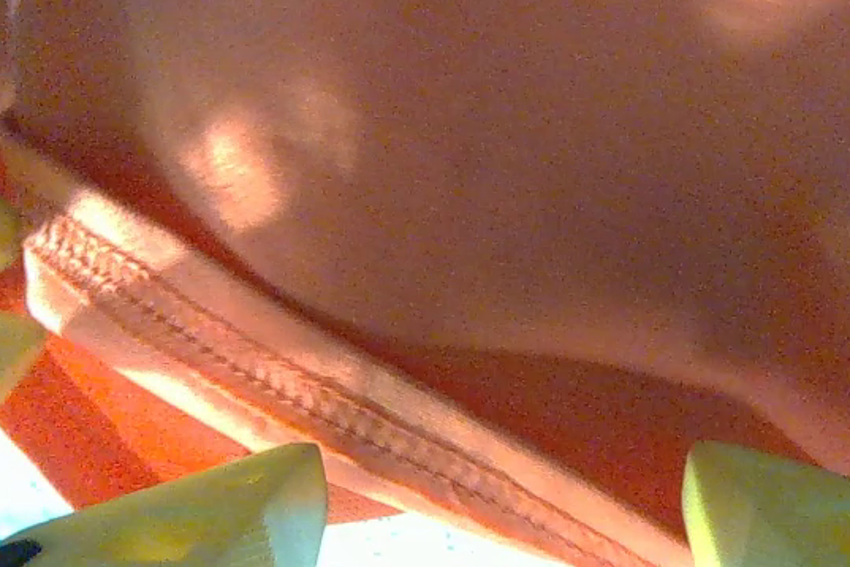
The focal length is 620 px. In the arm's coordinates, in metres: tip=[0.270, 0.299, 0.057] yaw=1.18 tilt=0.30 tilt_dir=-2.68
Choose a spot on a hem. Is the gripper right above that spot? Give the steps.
Hem: pixel (223, 333)
Spot straight below the gripper: (515, 443)
Offset right in the picture ~ -0.050 m
Offset up in the picture ~ 0.016 m
Picture right, in the arm's axes = (cos(yaw), sin(yaw)) = (cos(1.18), sin(1.18)) = (0.381, 0.925)
Picture up, in the arm's axes = (-sin(yaw), cos(yaw)) = (-0.925, 0.381)
Move = offset right * picture right + offset up * picture up = -0.050 * (0.381, 0.925) + 0.016 * (-0.925, 0.381) = (-0.034, -0.040) m
New position = tip + move = (0.270, 0.299) + (-0.034, -0.040) = (0.236, 0.259) m
Length of the move = sqrt((-0.034)**2 + (-0.040)**2) = 0.052 m
Lined up (within 0.02 m)? 0.052 >= 0.02, so no
